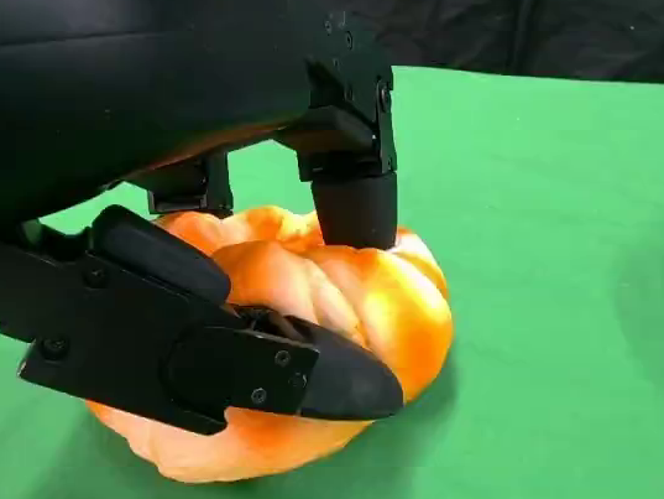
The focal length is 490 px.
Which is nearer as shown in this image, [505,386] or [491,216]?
[505,386]

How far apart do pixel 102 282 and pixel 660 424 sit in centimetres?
15.1

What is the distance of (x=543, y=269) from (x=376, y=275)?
107 millimetres

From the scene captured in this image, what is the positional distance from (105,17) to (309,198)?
0.211 meters

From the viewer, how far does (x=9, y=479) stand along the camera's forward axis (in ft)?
0.435

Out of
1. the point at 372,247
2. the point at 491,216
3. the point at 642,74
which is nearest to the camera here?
the point at 372,247

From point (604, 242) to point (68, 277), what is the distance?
8.59 inches

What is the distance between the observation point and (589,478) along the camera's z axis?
0.126 m

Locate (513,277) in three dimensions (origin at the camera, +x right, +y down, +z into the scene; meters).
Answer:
(0.074, 0.012, 0.201)

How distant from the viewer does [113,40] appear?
0.201ft

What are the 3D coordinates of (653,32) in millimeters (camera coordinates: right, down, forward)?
(494, -334, 754)

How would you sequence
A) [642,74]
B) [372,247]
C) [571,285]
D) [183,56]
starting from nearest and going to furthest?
[183,56] → [372,247] → [571,285] → [642,74]

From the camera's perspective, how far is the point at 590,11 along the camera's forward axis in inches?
29.76

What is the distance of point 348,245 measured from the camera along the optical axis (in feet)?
0.451

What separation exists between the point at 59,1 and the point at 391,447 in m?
0.127

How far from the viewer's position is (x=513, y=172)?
0.935 feet

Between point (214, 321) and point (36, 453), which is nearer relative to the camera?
point (214, 321)

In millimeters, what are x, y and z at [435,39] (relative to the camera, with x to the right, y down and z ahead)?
(175, -356, 823)

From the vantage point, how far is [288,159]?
32.0 centimetres

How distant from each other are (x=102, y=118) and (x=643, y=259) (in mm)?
218

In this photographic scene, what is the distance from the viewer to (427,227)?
0.781 ft

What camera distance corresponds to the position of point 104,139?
62 millimetres
